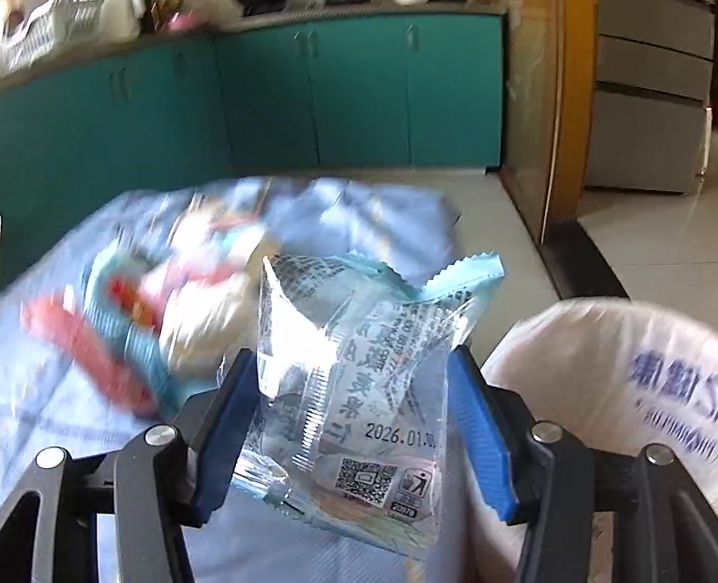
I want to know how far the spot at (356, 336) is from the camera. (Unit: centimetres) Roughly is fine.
12 cm
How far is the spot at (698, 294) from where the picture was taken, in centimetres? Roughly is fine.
100 cm
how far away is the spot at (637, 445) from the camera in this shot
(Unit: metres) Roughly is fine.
0.33 m
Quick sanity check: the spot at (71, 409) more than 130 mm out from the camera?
yes
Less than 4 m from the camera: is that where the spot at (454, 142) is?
yes
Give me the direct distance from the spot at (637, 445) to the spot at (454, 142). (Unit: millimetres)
1610 mm
